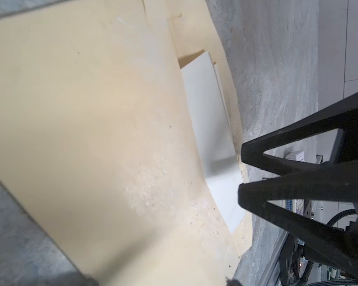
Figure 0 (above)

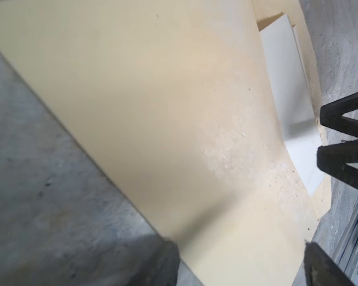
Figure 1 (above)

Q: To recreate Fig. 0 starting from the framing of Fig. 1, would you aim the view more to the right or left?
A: right
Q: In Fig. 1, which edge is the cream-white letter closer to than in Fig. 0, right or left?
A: right
